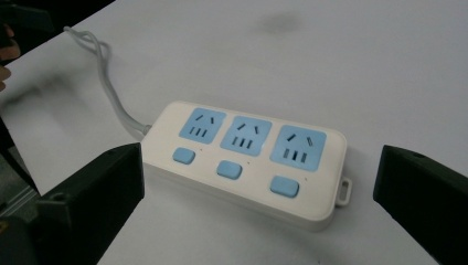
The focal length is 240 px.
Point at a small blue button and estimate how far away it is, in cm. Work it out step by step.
Position in the image: (285, 186)
Endpoints: (271, 182), (297, 190)
Apparent size = sqrt((297 - 271)**2 + (190 - 182)**2) = 27 px
Physical size ~ 1.8 cm
Depth = focal length * physical size / apparent size = 240 * 1.8 / 27 = 16.0 cm
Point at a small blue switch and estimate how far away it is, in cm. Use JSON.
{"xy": [184, 155], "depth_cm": 19.4}
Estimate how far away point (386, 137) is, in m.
0.193
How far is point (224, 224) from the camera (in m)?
0.184
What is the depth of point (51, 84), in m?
0.381
